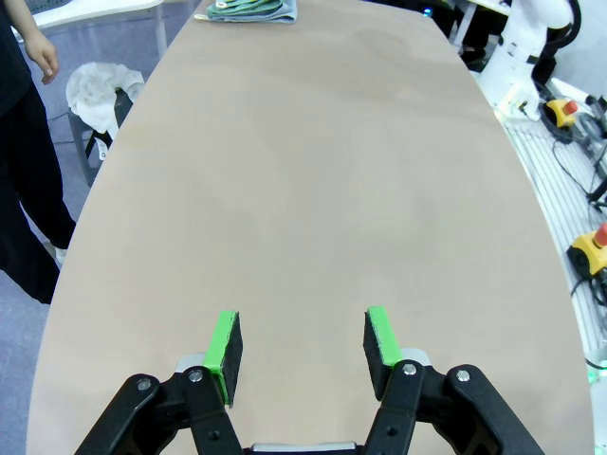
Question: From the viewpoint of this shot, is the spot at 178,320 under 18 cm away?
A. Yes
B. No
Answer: B. No

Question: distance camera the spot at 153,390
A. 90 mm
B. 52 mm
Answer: A. 90 mm

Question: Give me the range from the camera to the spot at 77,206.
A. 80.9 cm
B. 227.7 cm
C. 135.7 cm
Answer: C. 135.7 cm

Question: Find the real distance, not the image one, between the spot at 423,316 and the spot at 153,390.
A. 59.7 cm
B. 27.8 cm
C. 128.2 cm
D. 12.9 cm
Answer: B. 27.8 cm

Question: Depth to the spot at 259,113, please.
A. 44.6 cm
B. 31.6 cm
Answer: A. 44.6 cm

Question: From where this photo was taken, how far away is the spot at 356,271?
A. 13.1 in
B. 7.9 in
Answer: A. 13.1 in

